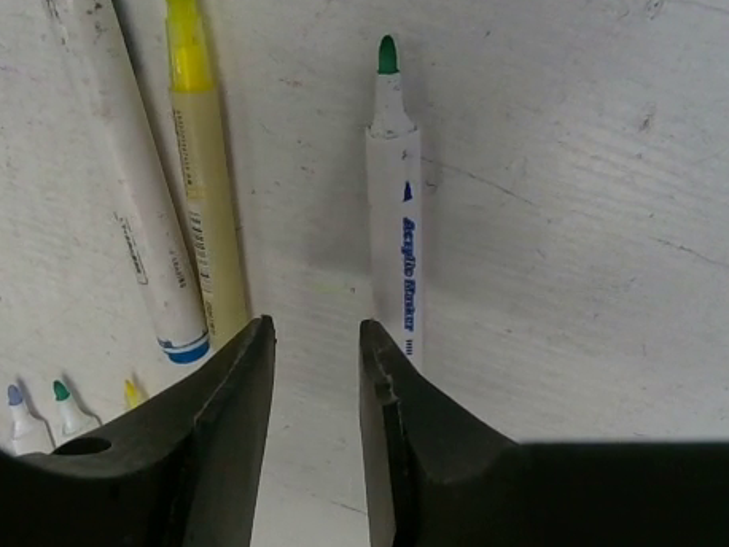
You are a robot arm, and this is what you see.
Input: Locate a yellow pen and estimate the distance from the camera (centimetres).
Output: (202,177), 15.4 cm
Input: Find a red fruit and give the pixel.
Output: not in frame
